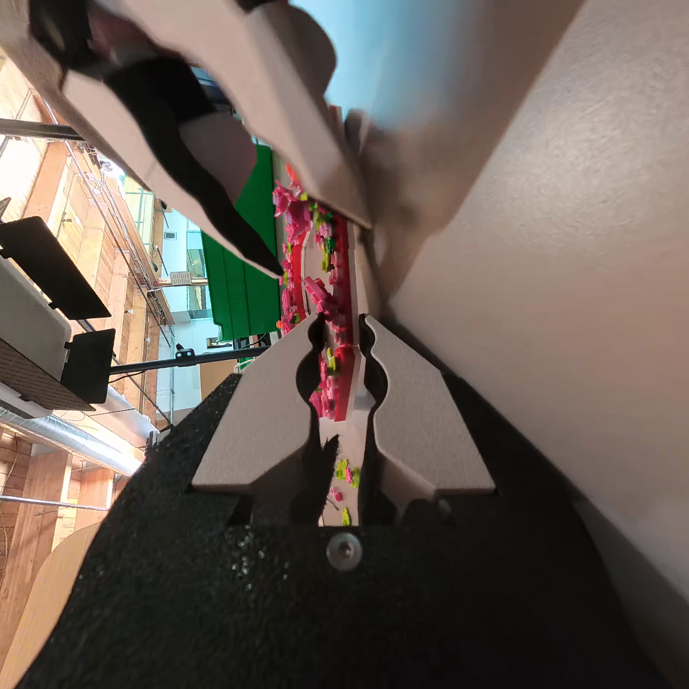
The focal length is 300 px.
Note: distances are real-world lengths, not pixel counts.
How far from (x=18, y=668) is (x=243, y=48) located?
63.8 cm

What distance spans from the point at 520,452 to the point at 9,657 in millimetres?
633

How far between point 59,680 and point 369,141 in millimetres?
177

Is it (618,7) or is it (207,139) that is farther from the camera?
(207,139)

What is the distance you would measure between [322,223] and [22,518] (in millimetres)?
5162

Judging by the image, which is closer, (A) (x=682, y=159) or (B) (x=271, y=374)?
(A) (x=682, y=159)

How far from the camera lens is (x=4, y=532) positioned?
3.077 m

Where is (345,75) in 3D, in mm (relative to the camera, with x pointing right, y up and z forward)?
(0, 141, 157)

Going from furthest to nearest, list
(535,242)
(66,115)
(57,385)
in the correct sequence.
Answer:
(57,385)
(66,115)
(535,242)

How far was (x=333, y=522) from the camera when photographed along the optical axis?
280 mm

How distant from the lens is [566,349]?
6.4 cm

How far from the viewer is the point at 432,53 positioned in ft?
0.306

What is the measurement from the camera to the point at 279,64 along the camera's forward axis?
0.260ft

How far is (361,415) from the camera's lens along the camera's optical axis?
0.184m

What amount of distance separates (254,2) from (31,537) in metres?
5.141

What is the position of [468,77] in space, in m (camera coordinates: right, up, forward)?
(0.034, 0.072, 0.082)

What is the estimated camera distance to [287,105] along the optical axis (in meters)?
0.085

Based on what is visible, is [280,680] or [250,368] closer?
[280,680]

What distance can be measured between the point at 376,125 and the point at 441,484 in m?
0.143

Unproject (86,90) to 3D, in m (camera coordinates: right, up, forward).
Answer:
(-0.092, 0.090, 0.105)

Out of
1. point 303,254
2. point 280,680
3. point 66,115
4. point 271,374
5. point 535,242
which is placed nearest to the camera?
point 280,680

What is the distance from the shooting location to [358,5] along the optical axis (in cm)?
13.5

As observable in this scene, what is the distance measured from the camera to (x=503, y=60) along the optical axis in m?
0.071
